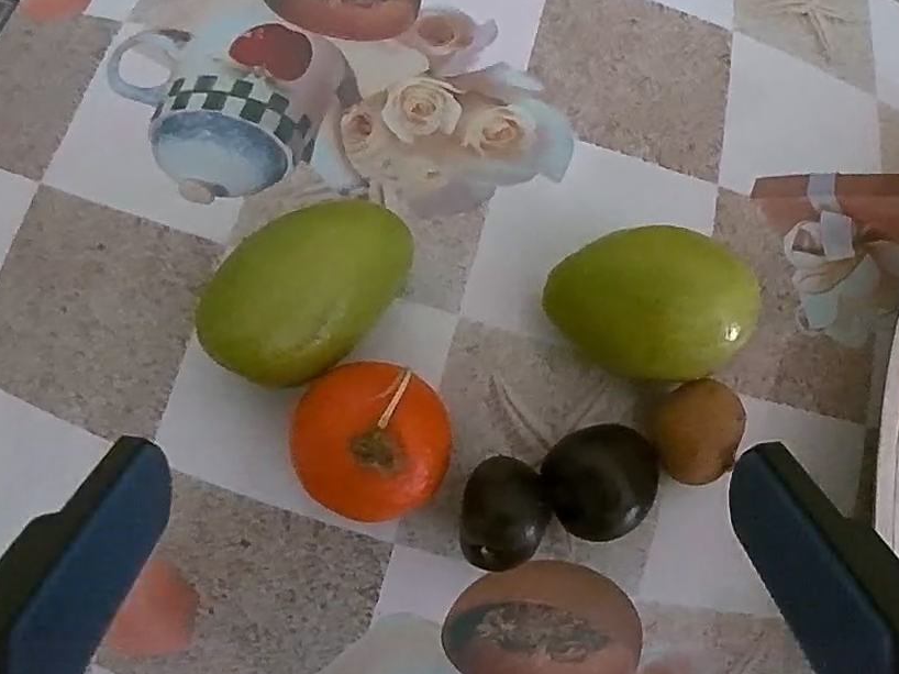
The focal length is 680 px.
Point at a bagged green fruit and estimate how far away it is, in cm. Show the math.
Pixel: (650, 301)
Edges: (595, 361), (714, 242)
Size in the image = sqrt((714 - 595)^2 + (361 - 242)^2) = 168 px
Actual size: about 4.0 cm
Distance = focal length * actual size / size in the image = 680 * 4.0 / 168 = 16.2 cm
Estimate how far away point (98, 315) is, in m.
0.165
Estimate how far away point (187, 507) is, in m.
0.152
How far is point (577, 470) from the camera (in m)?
0.145
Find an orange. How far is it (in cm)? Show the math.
Pixel: (368, 430)
Edges: (290, 442), (451, 442)
Size in the image = 451 - 290 = 161 px
Actual size: about 3.4 cm
Distance = focal length * actual size / size in the image = 680 * 3.4 / 161 = 14.4 cm
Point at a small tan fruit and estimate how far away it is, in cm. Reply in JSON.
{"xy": [698, 420], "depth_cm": 14.8}
